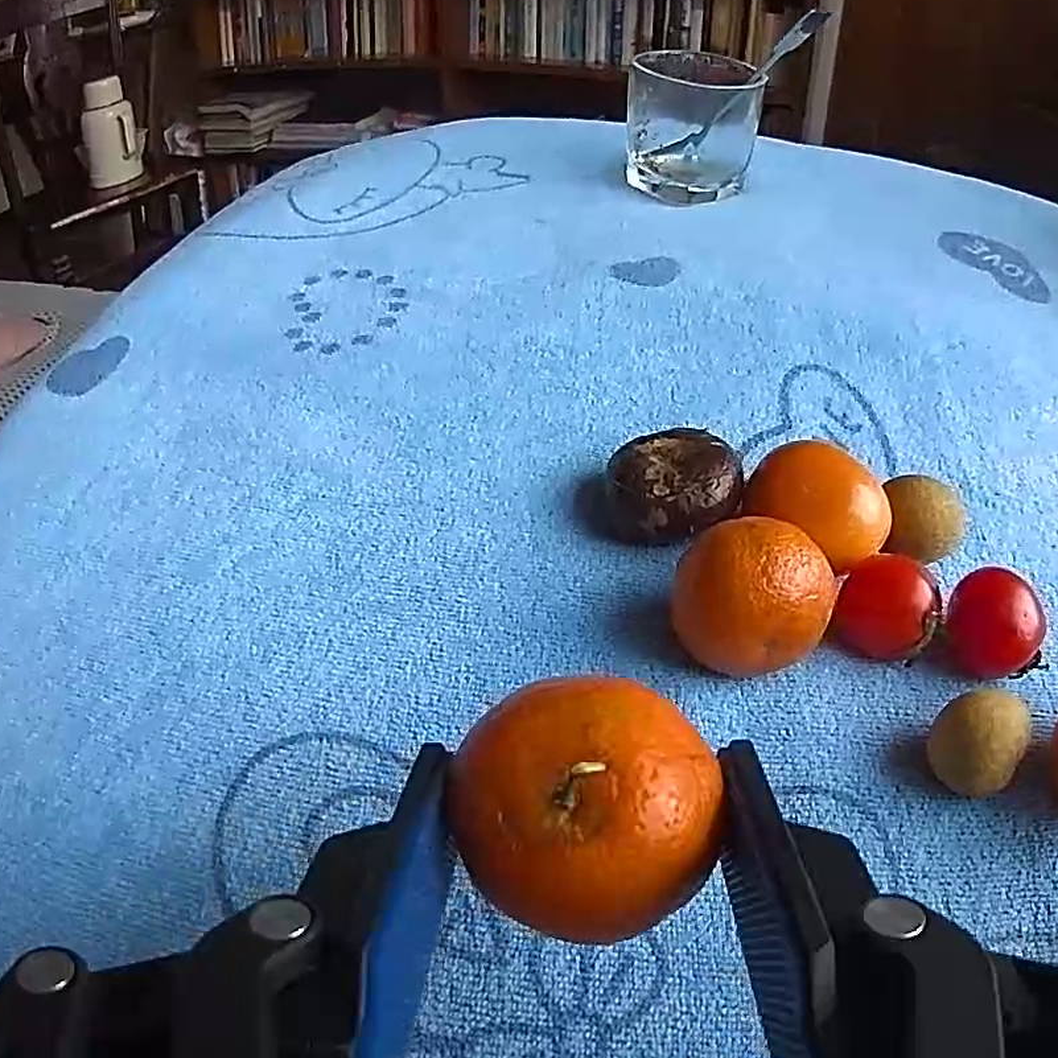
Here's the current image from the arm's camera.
Prompt: Give your best guess for how wide the orange located at <584, 806> is. In meters, please.
Response: ~0.036 meters

Prompt: In this picture, how far from the camera is the orange located at <584, 806> in meters?
Response: ~0.097 meters

Prompt: The orange located at <584, 806> and the blue tabletop located at <200, 502>: distance in meters?
Response: ~0.176 meters

